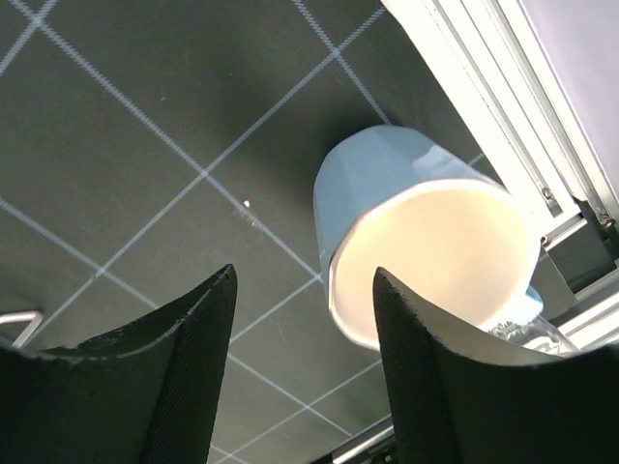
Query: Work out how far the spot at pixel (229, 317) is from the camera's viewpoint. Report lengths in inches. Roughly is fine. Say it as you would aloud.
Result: five inches
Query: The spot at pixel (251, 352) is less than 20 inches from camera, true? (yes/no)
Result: yes
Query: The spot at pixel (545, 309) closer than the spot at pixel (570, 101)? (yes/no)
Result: no
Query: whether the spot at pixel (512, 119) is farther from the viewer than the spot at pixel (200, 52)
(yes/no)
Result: yes
